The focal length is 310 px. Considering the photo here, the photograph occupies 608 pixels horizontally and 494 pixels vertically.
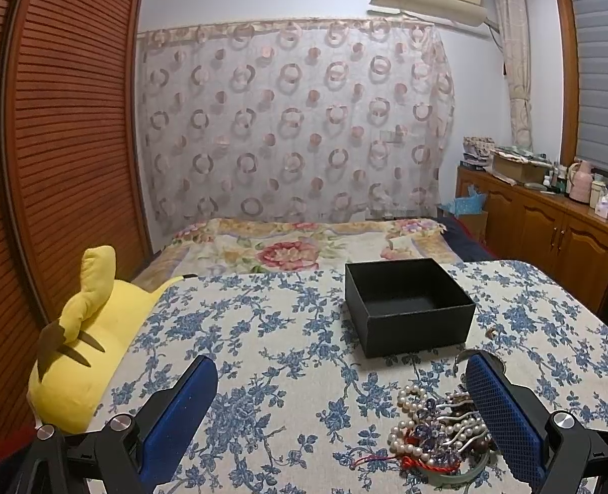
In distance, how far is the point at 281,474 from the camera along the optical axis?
0.641 feet

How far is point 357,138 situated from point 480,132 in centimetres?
103.9

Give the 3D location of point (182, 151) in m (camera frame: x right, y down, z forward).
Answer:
(-0.888, -0.692, 2.058)

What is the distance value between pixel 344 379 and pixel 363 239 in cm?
114.5

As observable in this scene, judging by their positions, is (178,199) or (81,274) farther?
(178,199)

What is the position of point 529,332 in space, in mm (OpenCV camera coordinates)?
(297, 110, 321)

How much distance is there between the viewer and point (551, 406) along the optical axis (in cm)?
20.7

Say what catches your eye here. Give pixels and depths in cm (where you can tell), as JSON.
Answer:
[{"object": "yellow plush toy", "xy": [86, 344], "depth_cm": 47.0}, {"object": "box", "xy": [408, 307]}]

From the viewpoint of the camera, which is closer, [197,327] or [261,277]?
[197,327]

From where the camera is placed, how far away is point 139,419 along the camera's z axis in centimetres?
6.8

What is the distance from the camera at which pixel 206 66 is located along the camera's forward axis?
184.8 centimetres

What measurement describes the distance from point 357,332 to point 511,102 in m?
2.322

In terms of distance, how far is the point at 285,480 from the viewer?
0.190 meters

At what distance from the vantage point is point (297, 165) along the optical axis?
2.163m

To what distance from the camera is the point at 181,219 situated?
2.238 metres

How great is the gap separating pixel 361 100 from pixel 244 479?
2235 mm

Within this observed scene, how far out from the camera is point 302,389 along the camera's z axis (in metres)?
0.283

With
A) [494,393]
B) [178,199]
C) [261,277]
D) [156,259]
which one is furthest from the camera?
[178,199]
